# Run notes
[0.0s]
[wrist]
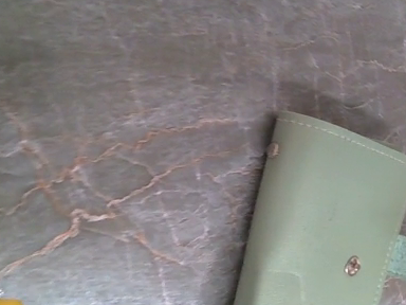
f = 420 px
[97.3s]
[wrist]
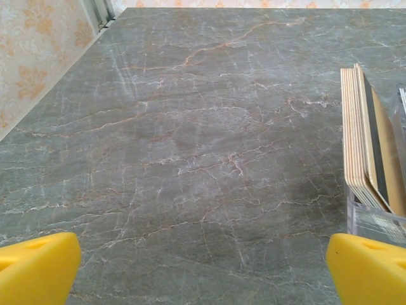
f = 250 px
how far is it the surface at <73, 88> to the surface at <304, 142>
roughly 25.3 cm
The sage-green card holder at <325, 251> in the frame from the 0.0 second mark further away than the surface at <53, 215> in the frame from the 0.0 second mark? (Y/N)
Y
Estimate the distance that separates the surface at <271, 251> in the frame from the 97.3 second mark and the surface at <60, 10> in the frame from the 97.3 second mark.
roughly 44.1 cm
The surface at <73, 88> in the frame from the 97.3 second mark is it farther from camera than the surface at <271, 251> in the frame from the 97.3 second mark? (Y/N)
Y
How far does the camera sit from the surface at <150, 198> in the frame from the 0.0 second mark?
roughly 15.2 cm
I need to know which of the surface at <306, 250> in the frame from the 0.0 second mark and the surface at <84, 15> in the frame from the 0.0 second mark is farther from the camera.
the surface at <306, 250> in the frame from the 0.0 second mark
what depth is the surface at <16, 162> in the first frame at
roughly 13.2 cm
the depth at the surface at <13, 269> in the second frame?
roughly 6.5 cm
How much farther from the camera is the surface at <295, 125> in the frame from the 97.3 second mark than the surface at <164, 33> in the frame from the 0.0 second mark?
7.4 cm
